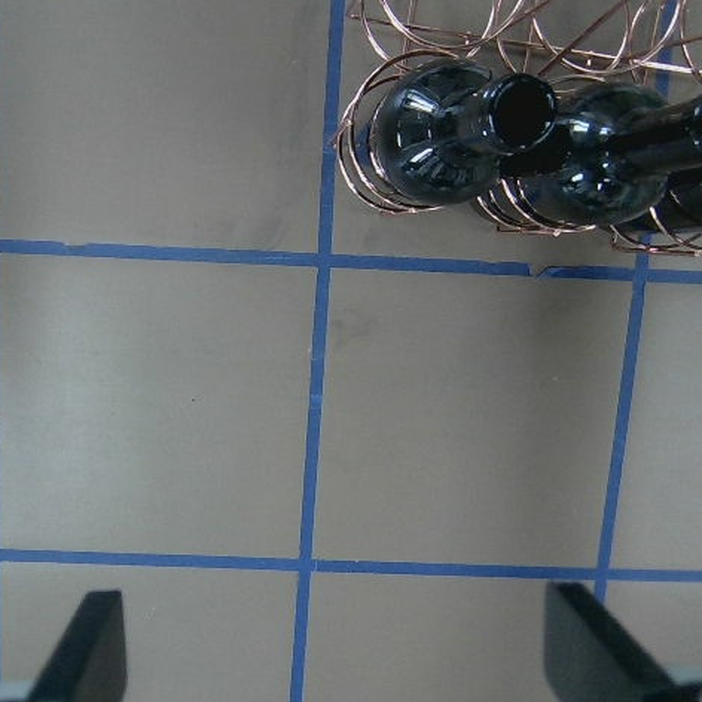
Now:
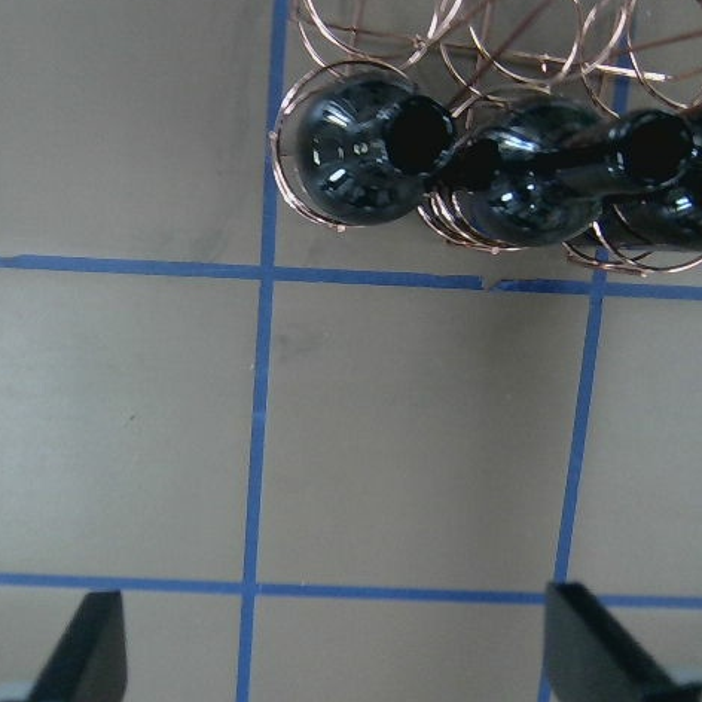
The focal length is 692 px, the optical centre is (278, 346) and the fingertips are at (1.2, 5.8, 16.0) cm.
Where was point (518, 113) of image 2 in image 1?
[585, 100]
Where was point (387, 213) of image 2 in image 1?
[460, 194]
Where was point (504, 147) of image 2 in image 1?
[575, 131]
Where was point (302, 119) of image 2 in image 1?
[382, 106]
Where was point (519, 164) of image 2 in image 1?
[591, 146]
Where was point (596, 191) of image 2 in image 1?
[671, 167]
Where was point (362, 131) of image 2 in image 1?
[447, 115]
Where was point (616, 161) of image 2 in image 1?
out of view
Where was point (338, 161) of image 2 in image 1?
[425, 142]
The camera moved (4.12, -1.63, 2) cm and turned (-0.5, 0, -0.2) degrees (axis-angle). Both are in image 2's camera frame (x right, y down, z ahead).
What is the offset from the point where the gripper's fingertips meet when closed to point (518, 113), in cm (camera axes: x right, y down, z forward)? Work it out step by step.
In image 1: (585, 100)
Lens distortion: small
Without the rotation = (585, 100) rotated by (0.5, 0, 0.2) degrees = (587, 94)
Parallax in x = 587 − 518 = 69 px
Pixels from centre = 587 − 278 = 309 px
Depth = (focal length × move right − pixels from centre × move ahead) / parallax = (692 × 4.12 − 309 × 2) / 69 = (2851.04 − 618) / 69 = 2233.04 / 69 = 32.4 cm
Right of the camera = (x − centre x) × depth / focal length = (518 − 278) × 32.4 / 692 = 11.2 cm
Down from the camera = (y − centre y) × depth / focal length = (113 − 346) × 32.4 / 692 = -10.9 cm
From the fingertips = (right, down, depth) − fingertips = (11.2, -10.9, 32.4) − (1.2, 5.8, 16.0) = (10.0, -16.7, 16.4) cm
Between the fingers? no
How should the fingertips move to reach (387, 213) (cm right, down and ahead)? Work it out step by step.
In image 1: (460, 194)
Lens distortion: small
Without the rotation = (460, 194) rotated by (0.5, 0, 0.2) degrees = (461, 188)
Parallax in x = 461 − 387 = 74 px
Pixels from centre = 461 − 278 = 183 px
Depth = (focal length × move right − pixels from centre × move ahead) / parallax = (692 × 4.12 − 183 × 2) / 74 = (2851.04 − 366) / 74 = 2485.04 / 74 = 33.6 cm
Right of the camera = (x − centre x) × depth / focal length = (387 − 278) × 33.6 / 692 = 5.3 cm
Down from the camera = (y − centre y) × depth / focal length = (213 − 346) × 33.6 / 692 = -6.5 cm
From the fingertips = (right, down, depth) − fingertips = (5.3, -6.5, 33.6) − (1.2, 5.8, 16.0) = (4.1, -12.3, 17.6) cm
Between the fingers? no
